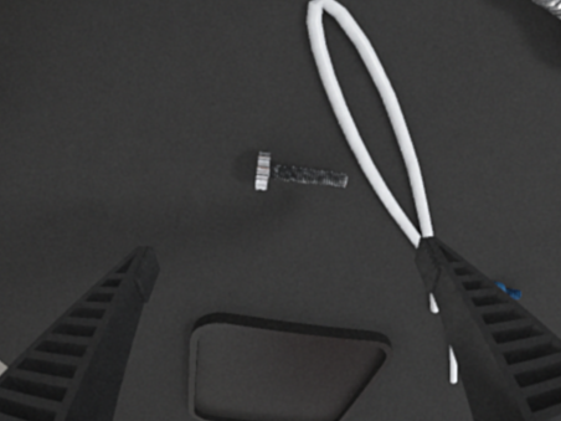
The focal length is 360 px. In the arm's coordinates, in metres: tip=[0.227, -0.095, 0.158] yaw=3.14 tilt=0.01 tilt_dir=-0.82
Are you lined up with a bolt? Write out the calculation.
Bolt: pixel (296, 174)
Where the gripper would land: (284, 175)
Offset right in the picture ≈ 0.006 m
Offset up in the picture ≈ 0.006 m
Picture right, in the arm's axes = (cos(yaw), sin(yaw)) = (cos(3.14), sin(3.14)) = (-1.000, 0.002)
Picture up, in the arm's axes = (-sin(yaw), cos(yaw)) = (-0.002, -1.000)
Move = offset right × picture right + offset up × picture up = 0.006 × (-1.000, 0.002) + 0.006 × (-0.002, -1.000) = (-0.006, -0.006) m
New position = tip + move = (0.227, -0.095) + (-0.006, -0.006) = (0.221, -0.101) m
Distance to move = √((-0.006)² + (-0.006)²) = 0.008 m
Lined up (within 0.02 m)? 0.008 < 0.02, so yes
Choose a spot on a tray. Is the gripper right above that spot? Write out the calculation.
Tray: pixel (281, 373)
Where the gripper would land: (284, 175)
Offset right in the picture ≈ -0.008 m
Offset up in the picture ≈ -0.182 m
Picture right, in the arm's axes = (cos(yaw), sin(yaw)) = (cos(3.14), sin(3.14)) = (-1.000, 0.002)
Picture up, in the arm's axes = (-sin(yaw), cos(yaw)) = (-0.002, -1.000)
Move = offset right × picture right + offset up × picture up = -0.008 × (-1.000, 0.002) + (-0.182) × (-0.002, -1.000) = (0.008, 0.182) m
New position = tip + move = (0.227, -0.095) + (0.008, 0.182) = (0.235, 0.087) m
Distance to move = √(0.008² + 0.182²) = 0.182 m
Lined up (within 0.02 m)? 0.182 ≥ 0.02, so no
